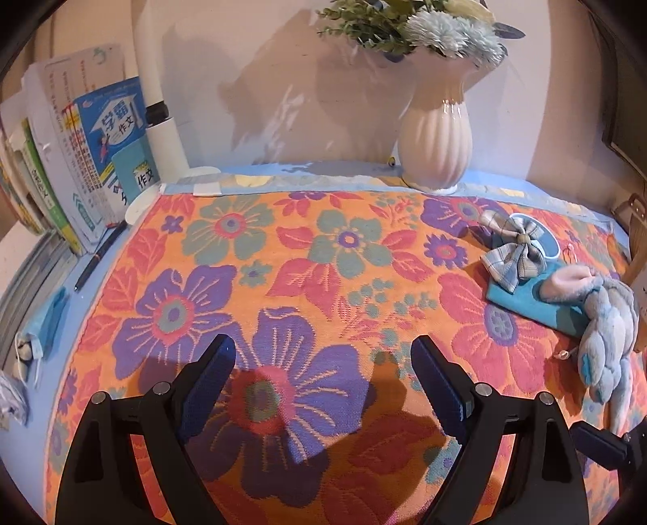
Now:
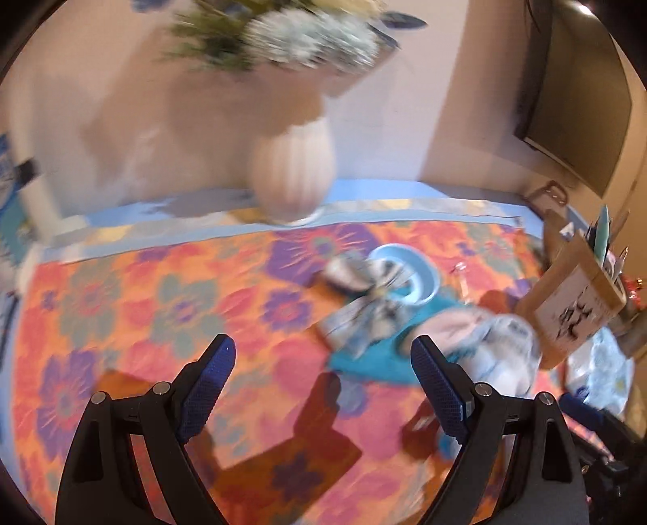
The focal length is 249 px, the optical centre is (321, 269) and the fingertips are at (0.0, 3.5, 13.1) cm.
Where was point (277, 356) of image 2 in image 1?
[441, 285]
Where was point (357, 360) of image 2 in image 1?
[513, 291]
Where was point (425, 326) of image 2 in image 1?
[556, 275]
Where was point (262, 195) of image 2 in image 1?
[410, 165]
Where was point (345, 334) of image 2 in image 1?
[503, 268]
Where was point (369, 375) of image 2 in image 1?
[519, 310]
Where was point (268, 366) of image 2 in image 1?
[435, 292]
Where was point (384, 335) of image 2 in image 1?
[530, 276]
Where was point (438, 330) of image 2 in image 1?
[568, 277]
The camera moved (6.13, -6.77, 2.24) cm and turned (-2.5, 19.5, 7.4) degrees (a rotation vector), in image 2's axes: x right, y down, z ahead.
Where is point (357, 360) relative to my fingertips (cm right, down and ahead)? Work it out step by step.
In image 1: (513, 291)
Lens distortion: large, but it has little effect on this depth
With the camera's turn undone = (513, 291) rotated by (2.5, -19.5, -7.4) degrees = (403, 261)
Shift in y = 261 - 360 = -99 px
Pixels from centre = 261 - 269 = -8 px
Depth = (focal length * move down - pixels from centre * move ahead) / shift = (249 * (-6.77) - (-8) * 2.24) / (-99) = (-1685.73 - (-17.92)) / (-99) = -1667.81 / (-99) = 16.8 cm
Right of the camera: about 2.6 cm
Down from the camera: about 6.5 cm
From the fingertips = (right, down, depth) - fingertips = (2.6, 6.5, 16.8) - (0.0, 3.5, 13.1) = (2.6, 3.0, 3.7) cm
Between the fingers? no
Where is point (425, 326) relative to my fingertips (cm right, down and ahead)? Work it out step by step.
In image 1: (556, 275)
Lens distortion: too large to triangulate
Depth by eye: about 17.1 cm
Right of the camera: about 7.8 cm
Down from the camera: about 4.2 cm
From the fingertips = (right, down, depth) - fingertips = (7.8, 4.2, 17.1) - (0.0, 3.5, 13.1) = (7.8, 0.7, 4.0) cm
Between the fingers? no
